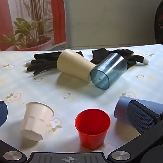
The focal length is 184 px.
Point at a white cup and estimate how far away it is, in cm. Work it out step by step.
Location: (36, 121)
Endpoints: (23, 118), (48, 124)
Size in pixels = sqrt((48 - 23)^2 + (124 - 118)^2) = 26 px
Real size: about 5.3 cm
Distance from the camera = focal length * real size / size in pixels = 184 * 5.3 / 26 = 37.5 cm
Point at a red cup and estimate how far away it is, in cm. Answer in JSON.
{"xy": [92, 127], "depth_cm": 34.5}
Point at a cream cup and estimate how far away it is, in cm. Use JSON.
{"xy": [73, 65], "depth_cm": 51.4}
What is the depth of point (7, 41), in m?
1.143
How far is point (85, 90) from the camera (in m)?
0.491
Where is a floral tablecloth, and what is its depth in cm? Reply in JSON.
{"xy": [66, 84], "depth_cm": 51.9}
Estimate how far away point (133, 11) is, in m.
1.500
